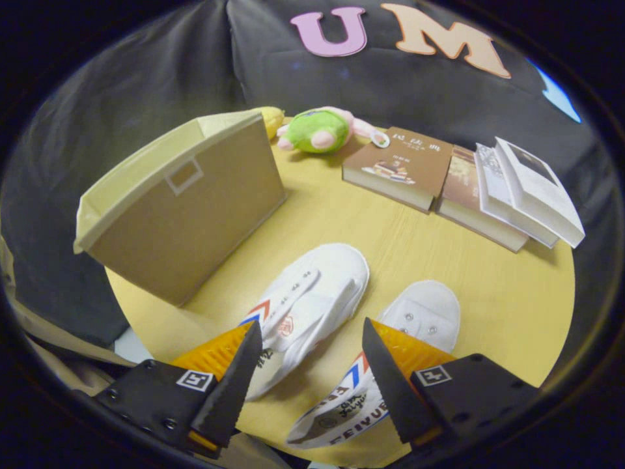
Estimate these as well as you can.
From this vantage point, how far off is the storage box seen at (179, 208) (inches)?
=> 7.8in, roughly.
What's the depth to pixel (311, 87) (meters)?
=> 0.660m, roughly.
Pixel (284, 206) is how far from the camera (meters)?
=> Somewhere near 0.358m.
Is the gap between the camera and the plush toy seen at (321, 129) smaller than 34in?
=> Yes.
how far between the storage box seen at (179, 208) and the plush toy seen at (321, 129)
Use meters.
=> Best guess: 0.306m.
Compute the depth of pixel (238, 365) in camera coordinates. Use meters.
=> Roughly 0.082m.
